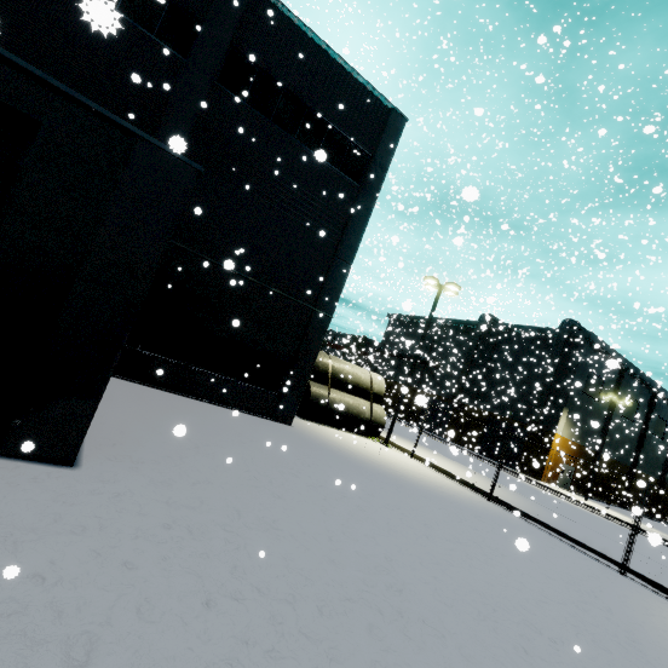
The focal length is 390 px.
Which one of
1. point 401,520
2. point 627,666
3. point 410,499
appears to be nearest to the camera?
point 627,666

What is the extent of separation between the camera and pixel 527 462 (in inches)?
1591

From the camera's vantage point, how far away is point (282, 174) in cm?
1554

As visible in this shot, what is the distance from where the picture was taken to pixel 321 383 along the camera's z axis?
2169 centimetres

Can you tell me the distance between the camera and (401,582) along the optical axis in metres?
6.17

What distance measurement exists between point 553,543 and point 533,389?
32.6 metres

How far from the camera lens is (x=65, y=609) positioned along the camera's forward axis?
328 cm

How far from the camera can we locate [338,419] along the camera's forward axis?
21084 millimetres

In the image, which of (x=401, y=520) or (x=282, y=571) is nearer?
(x=282, y=571)

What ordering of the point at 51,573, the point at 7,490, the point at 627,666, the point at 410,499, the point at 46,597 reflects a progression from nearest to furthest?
the point at 46,597 → the point at 51,573 → the point at 7,490 → the point at 627,666 → the point at 410,499

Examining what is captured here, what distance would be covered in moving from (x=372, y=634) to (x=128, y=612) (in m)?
2.74

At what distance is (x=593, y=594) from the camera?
942 centimetres

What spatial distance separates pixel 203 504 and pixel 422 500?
27.1 feet

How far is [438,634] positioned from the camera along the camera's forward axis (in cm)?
513

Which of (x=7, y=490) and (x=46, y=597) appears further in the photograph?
(x=7, y=490)

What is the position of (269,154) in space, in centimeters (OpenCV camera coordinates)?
(-256, -707, 1517)

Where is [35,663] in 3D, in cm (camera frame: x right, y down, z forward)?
(-214, 236, 274)

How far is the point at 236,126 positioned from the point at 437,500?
15.2 metres

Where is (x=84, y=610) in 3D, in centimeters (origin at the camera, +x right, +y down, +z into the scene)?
(-218, 241, 334)

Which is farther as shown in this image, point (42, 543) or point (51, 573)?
point (42, 543)

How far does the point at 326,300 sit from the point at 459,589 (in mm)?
12025

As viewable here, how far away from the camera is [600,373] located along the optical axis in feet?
141

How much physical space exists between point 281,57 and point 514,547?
1865 cm
